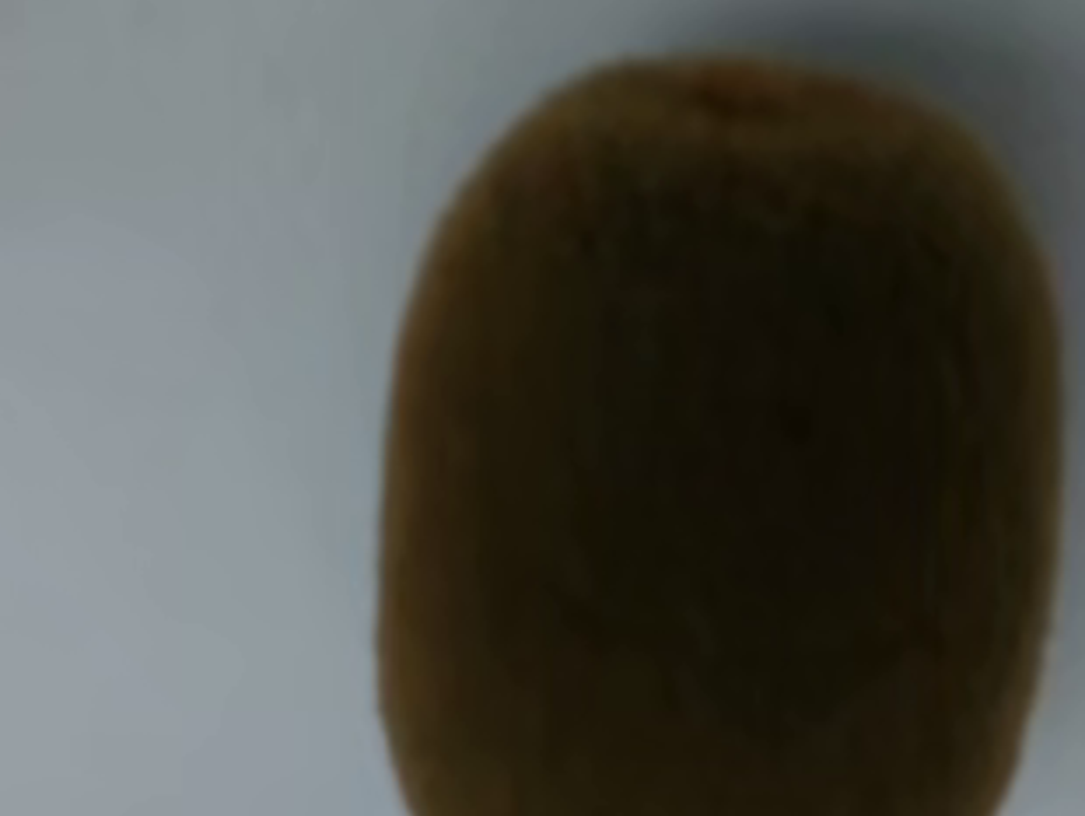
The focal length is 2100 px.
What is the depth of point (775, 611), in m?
0.152
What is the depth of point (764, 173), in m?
0.153
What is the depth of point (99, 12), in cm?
18.8
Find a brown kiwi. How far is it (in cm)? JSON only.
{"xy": [719, 516], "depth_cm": 15.0}
